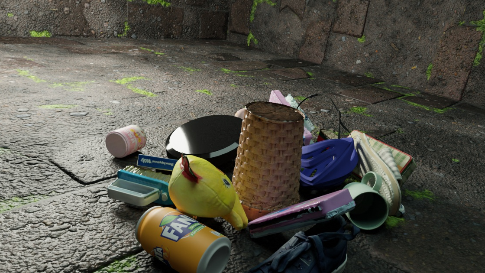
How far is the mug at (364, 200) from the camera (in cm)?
84.1
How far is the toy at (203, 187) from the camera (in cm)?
69.5
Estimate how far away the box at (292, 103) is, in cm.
120.4
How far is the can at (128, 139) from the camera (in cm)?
97.4
